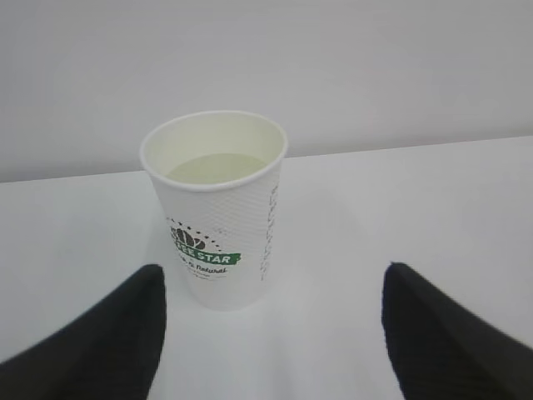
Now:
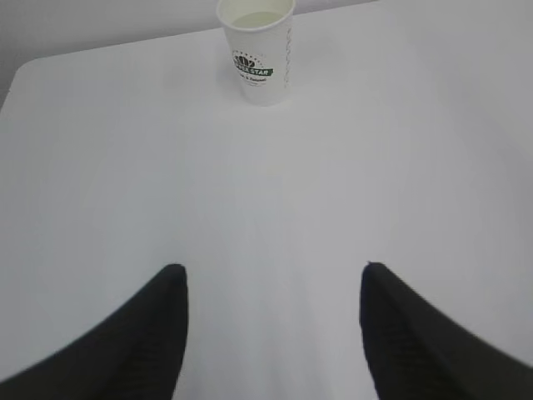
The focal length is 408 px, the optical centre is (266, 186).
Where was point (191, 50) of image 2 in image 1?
[119, 200]
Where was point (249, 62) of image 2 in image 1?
[195, 242]
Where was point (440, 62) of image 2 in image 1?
[516, 250]
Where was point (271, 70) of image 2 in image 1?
[236, 255]
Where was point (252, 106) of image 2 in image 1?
[200, 310]
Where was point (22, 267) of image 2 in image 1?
out of view
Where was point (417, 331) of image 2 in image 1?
on the gripper
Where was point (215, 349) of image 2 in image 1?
out of view
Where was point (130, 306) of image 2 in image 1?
on the gripper
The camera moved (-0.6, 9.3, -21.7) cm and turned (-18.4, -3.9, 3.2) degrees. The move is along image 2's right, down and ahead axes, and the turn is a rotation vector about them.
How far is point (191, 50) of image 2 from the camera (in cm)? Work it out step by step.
Same point in image 1: (119, 200)
Lens distortion: small
With the camera's turn undone = (119, 200) rotated by (18.4, 3.9, -3.2) degrees = (142, 75)
Disparity in x = 142 - 191 = -49 px
Pixels from centre = 142 - 266 = -124 px
Depth = (focal length × move right - pixels from centre × move ahead) / disparity = (408 × (-0.6) - (-124) × (-21.7)) / (-49) = (-244.8 - 2690.8) / (-49) = -2935.6 / (-49) = 59.9 cm
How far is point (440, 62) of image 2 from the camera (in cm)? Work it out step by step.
Same point in image 1: (516, 250)
Lens distortion: small
With the camera's turn undone = (516, 250) rotated by (18.4, 3.9, -3.2) degrees = (558, 102)
Disparity in x = 558 - 440 = 118 px
Pixels from centre = 558 - 266 = 292 px
Depth = (focal length × move right - pixels from centre × move ahead) / disparity = (408 × (-0.6) - 292 × (-21.7)) / 118 = (-244.8 - (-6336.4)) / 118 = 6091.6 / 118 = 51.6 cm
